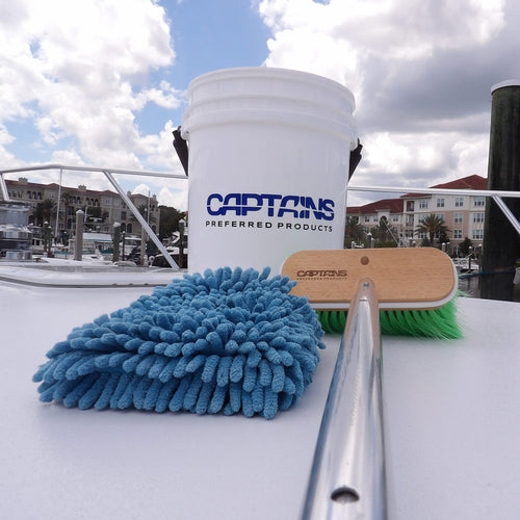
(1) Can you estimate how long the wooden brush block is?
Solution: ~25.8 centimeters
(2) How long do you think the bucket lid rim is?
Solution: ~25.8 centimeters
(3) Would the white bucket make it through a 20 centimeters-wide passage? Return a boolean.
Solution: false
